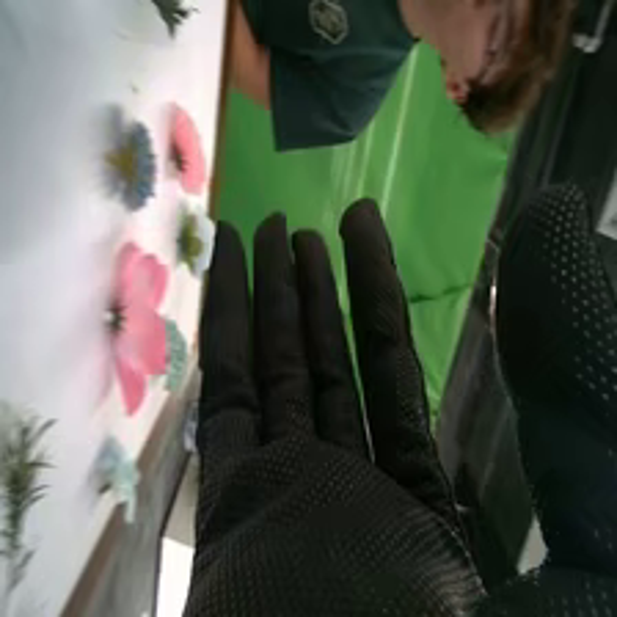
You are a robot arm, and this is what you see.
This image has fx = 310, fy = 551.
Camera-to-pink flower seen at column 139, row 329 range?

23.6 cm

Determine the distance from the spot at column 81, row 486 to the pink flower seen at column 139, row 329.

7.9 cm

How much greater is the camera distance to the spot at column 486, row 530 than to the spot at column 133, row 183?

208.9 cm

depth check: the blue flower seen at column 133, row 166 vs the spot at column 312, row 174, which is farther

The spot at column 312, row 174

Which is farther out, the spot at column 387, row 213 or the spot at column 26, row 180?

The spot at column 387, row 213

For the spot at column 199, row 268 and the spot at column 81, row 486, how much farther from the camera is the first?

12.6 cm

